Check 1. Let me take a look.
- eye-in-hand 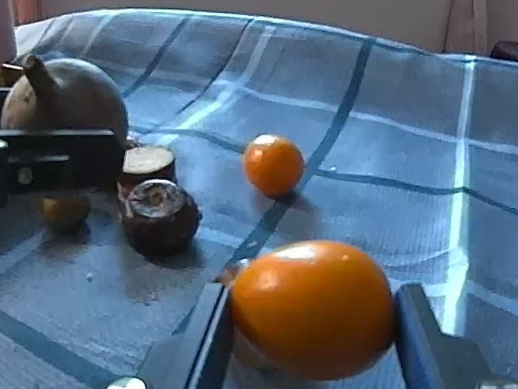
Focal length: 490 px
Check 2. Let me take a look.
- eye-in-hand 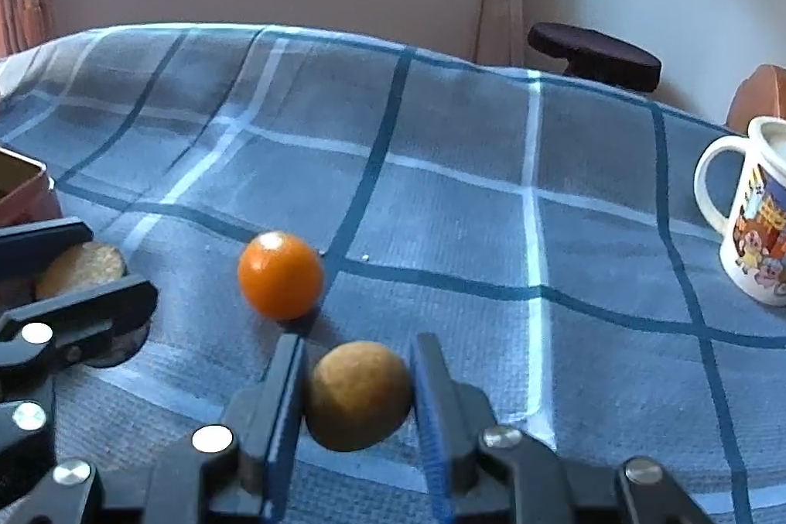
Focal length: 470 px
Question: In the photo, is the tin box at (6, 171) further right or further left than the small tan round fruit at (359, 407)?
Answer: left

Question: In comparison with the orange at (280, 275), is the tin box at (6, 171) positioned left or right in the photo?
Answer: left

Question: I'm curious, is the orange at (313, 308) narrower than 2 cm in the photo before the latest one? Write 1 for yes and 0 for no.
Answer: 0

